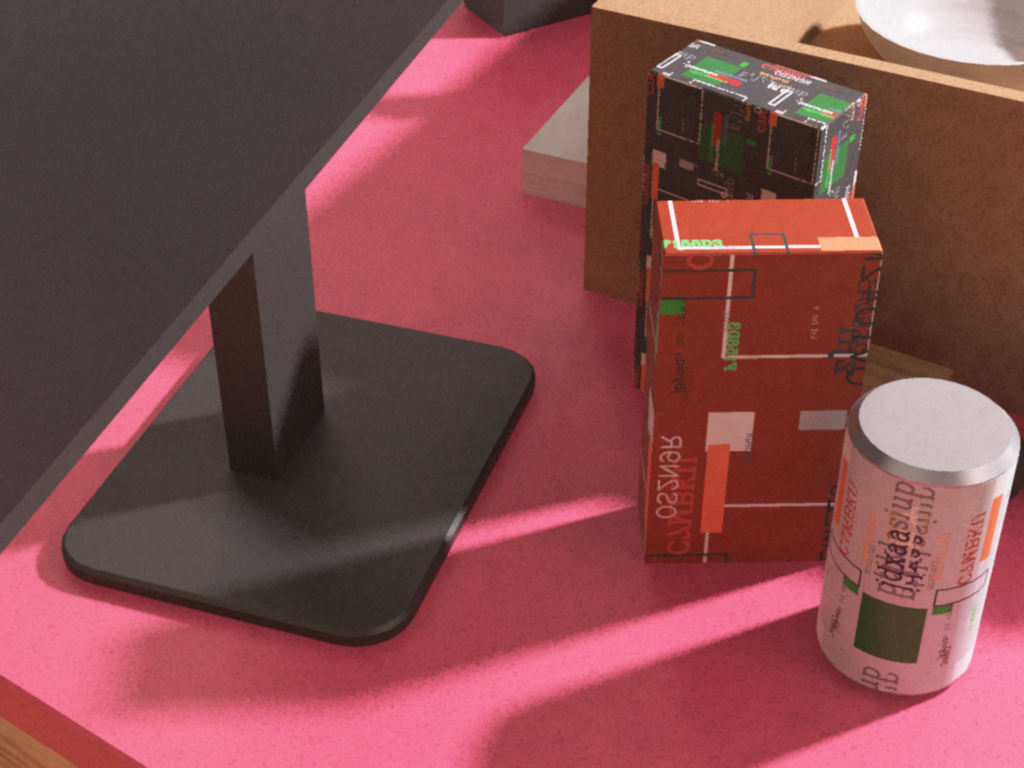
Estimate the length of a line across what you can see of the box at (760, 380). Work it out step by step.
Real size ≈ 9.0 cm
Edge pixels: (645, 374), (861, 387)
Size in the image = √((861 − 645)² + (387 − 374)²) = 216 px
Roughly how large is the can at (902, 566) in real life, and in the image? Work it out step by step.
Real size ≈ 13.2 cm
Edge pixels: (874, 689), (945, 381)
Size in the image = √((945 − 874)² + (689 − 381)²) = 316 px
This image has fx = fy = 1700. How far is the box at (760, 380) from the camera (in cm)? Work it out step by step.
Depth = focal length × real size / size in the image = 1700 × 9.0 / 216 = 70.8 cm
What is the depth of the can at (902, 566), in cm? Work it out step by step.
Depth = focal length × real size / size in the image = 1700 × 13.2 / 316 = 71.0 cm
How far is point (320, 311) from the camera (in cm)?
91.7
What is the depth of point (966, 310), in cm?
84.2
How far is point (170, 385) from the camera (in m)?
0.882
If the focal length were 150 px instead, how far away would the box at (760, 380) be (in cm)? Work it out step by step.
Depth = focal length × real size / size in the image = 150 × 9.0 / 216 = 6.2 cm
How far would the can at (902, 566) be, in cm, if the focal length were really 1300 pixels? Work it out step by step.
Depth = focal length × real size / size in the image = 1300 × 13.2 / 316 = 54.3 cm
